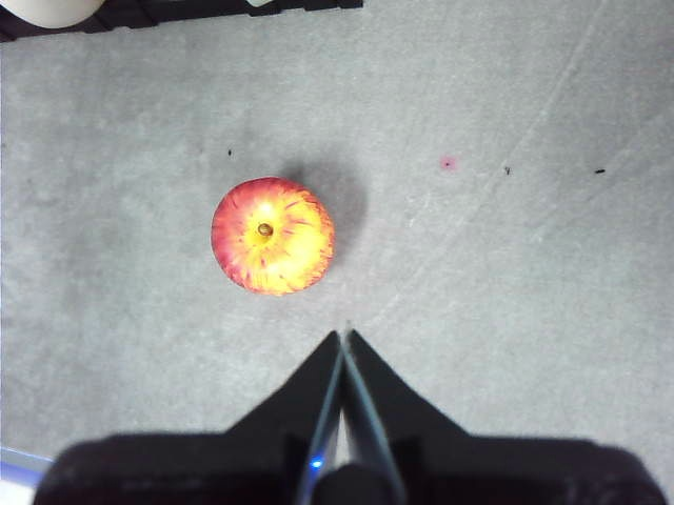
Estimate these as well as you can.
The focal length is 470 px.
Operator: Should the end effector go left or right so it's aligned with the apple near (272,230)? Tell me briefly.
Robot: Left, that's it.
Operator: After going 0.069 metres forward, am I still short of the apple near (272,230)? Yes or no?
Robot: yes
